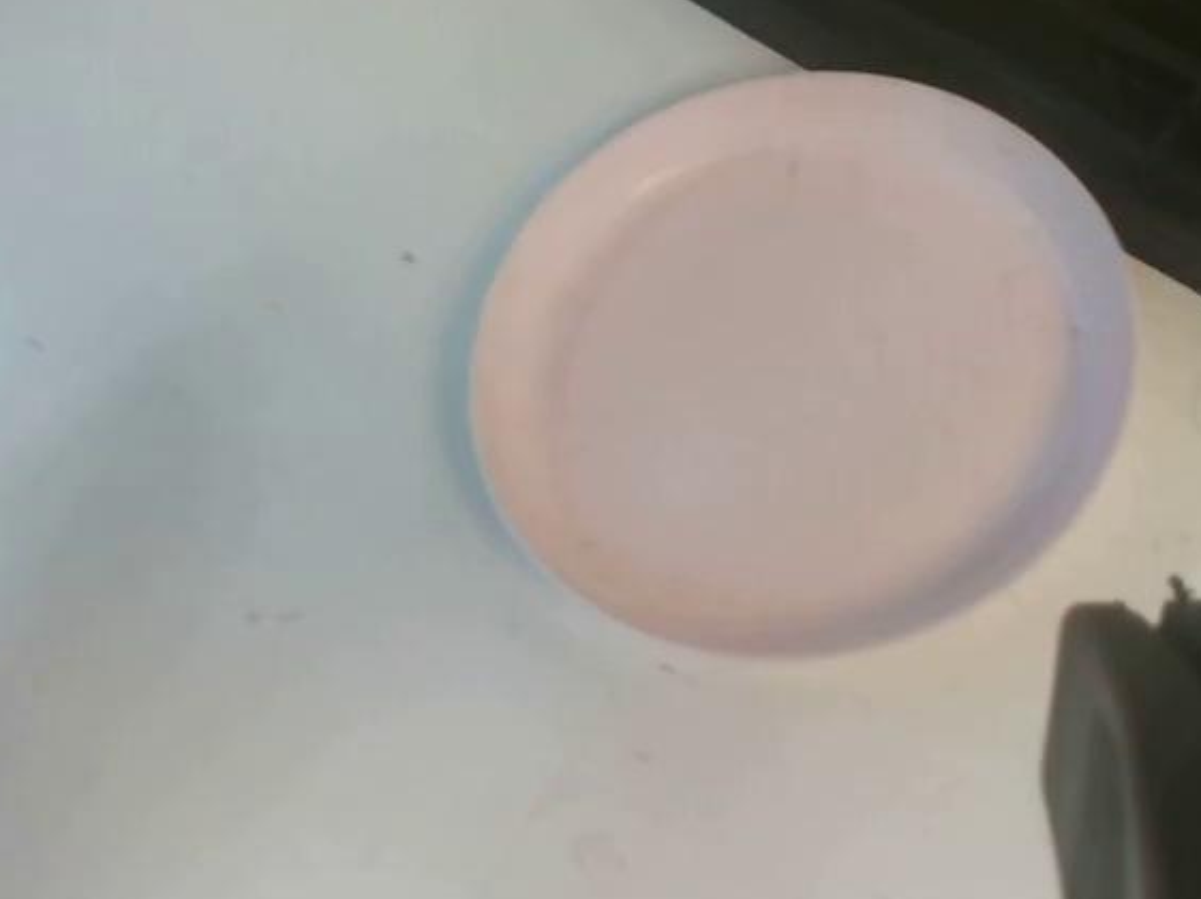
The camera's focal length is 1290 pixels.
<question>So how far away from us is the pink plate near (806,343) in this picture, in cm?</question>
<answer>The camera is 39.3 centimetres from the pink plate near (806,343).</answer>
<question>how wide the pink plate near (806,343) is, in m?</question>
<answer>Just about 0.191 metres.</answer>
